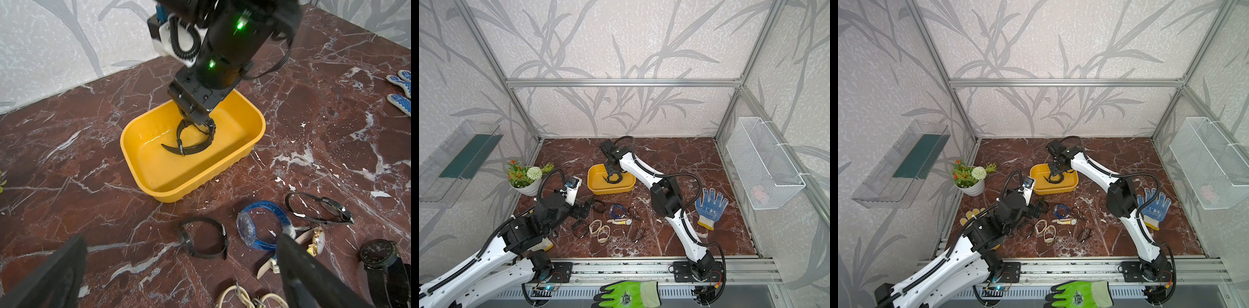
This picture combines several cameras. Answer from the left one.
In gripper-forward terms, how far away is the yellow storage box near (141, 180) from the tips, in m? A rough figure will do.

About 0.18 m.

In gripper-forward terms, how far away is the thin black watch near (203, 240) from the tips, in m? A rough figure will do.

About 0.13 m.

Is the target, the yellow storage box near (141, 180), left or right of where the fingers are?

Left.

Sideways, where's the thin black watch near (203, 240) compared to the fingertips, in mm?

Right by 33 mm.

